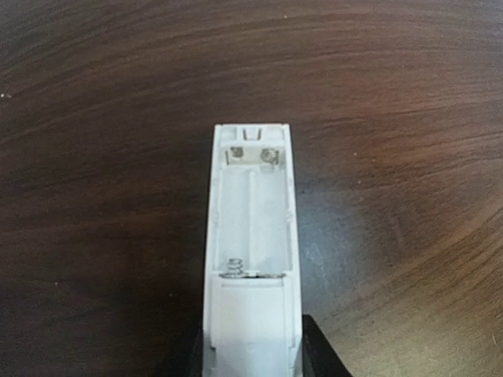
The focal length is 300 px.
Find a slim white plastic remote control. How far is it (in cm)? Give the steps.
Location: (251, 253)
Edge pixels: (206, 250), (298, 250)
Size in the image = 298 - 206 = 92 px
Physical size ≈ 2.9 cm
Depth = focal length * physical size / size in the image = 300 * 2.9 / 92 = 9.5 cm
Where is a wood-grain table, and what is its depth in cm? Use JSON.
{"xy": [93, 88], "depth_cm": 14.9}
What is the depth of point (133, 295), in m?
0.109
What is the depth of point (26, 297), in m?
0.105
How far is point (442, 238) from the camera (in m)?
0.119
